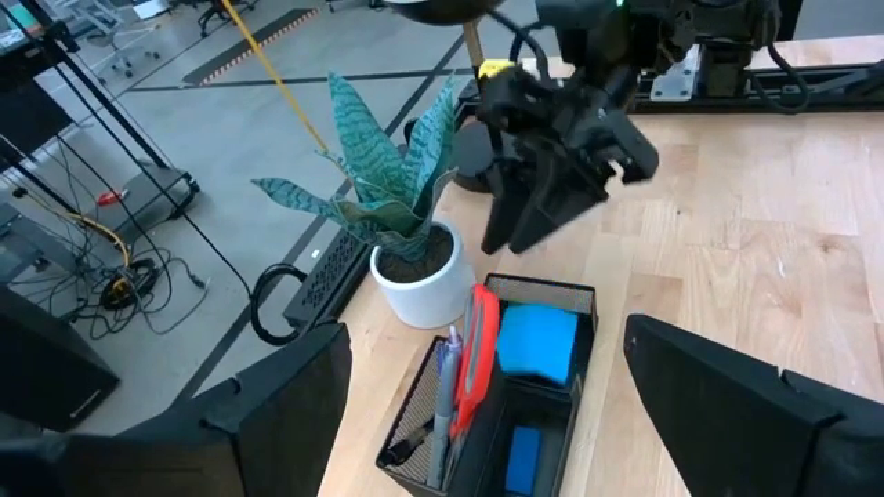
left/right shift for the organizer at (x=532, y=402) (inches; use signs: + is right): 2.5
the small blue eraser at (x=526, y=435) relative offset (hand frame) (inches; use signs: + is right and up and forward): [2.2, -8.3, 7.8]
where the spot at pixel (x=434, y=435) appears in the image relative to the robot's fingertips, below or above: below
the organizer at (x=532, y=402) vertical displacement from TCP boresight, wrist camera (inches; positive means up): -7.6
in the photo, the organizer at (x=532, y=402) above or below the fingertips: below
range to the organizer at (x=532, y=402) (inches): 14.9
